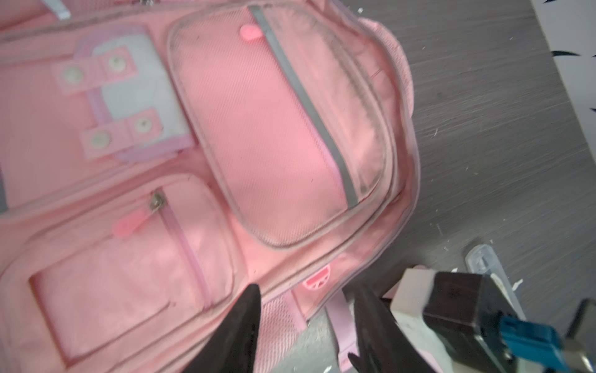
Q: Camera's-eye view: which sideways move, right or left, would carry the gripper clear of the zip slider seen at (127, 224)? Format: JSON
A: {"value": "right"}
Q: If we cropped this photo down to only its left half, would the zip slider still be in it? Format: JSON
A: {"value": "yes"}
